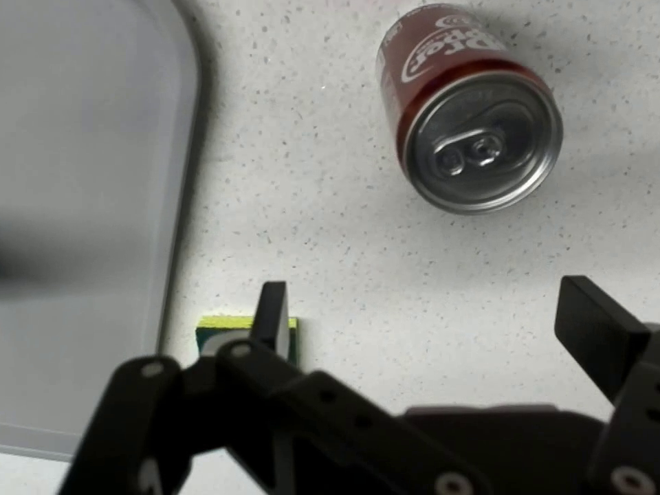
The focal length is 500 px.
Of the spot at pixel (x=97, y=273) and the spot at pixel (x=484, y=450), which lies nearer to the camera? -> The spot at pixel (x=484, y=450).
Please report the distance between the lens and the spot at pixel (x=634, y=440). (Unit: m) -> Approx. 0.076 m.
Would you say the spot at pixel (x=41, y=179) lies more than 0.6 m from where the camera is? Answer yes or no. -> No.
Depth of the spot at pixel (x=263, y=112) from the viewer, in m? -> Approx. 0.272 m.
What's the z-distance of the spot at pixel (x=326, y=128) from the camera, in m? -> Approx. 0.278 m.
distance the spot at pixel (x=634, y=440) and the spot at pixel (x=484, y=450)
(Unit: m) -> Approx. 0.022 m.
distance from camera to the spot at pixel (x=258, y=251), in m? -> Approx. 0.328 m.
